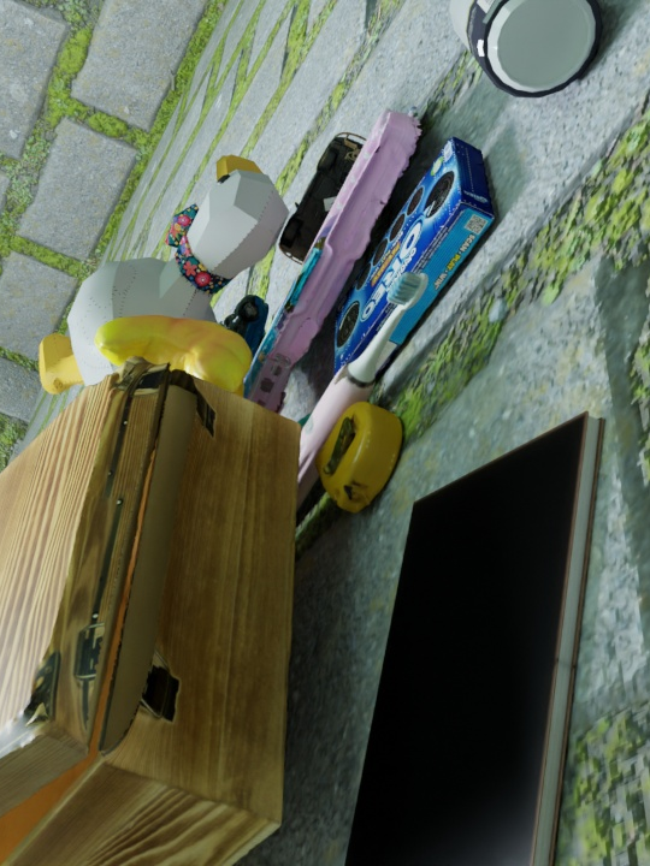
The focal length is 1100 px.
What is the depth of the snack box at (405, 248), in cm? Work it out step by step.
Opposite edges: (483, 160), (334, 370)
Actual span ≈ 16.3 cm
Span in pixels = √((483 - 334)² + (370 - 160)²) = 257 px
Depth = focal length × actual span / span in pixels = 1100 × 16.3 / 257 = 69.8 cm
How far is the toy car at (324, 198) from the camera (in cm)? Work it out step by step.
Opposite edges: (351, 133), (287, 256)
Actual span ≈ 11.4 cm
Span in pixels = √((351 - 287)² + (256 - 133)²) = 139 px
Depth = focal length × actual span / span in pixels = 1100 × 11.4 / 139 = 90.2 cm
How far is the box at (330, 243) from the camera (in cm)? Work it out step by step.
Opposite edges: (407, 113), (254, 401)
Actual span ≈ 24.2 cm
Span in pixels = √((407 - 254)² + (401 - 113)²) = 326 px
Depth = focal length × actual span / span in pixels = 1100 × 24.2 / 326 = 81.7 cm
